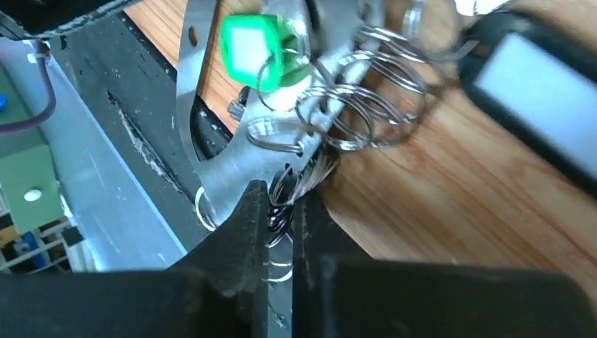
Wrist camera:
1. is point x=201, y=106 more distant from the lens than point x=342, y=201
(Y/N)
Y
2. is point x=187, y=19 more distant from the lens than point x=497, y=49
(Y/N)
Y
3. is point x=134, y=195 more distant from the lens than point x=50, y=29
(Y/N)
Y
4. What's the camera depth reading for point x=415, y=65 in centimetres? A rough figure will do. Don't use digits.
ten centimetres
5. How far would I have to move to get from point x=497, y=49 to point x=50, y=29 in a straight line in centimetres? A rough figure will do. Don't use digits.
eleven centimetres
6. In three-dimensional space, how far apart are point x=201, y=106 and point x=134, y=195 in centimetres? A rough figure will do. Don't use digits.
seventeen centimetres
